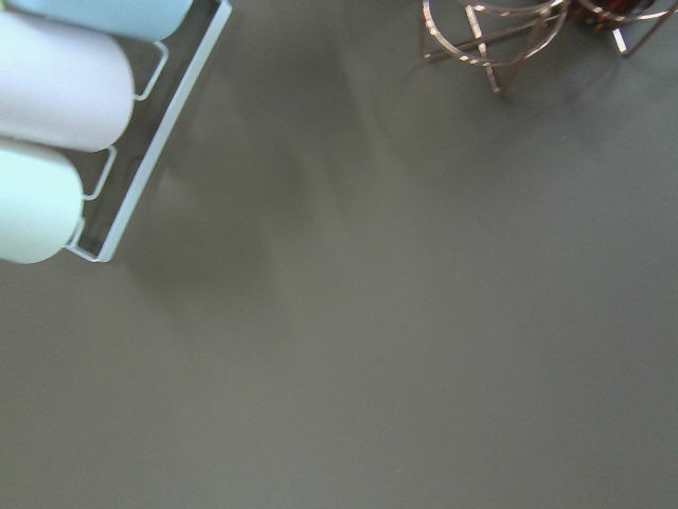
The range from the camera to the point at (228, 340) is 16 inches.
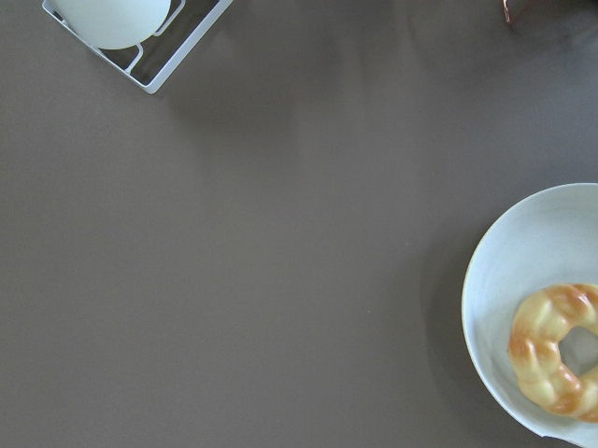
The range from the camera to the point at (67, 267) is 15 inches.
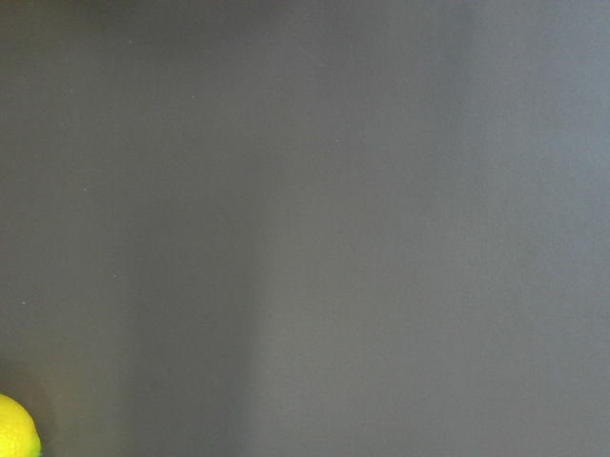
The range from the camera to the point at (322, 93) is 12 inches.
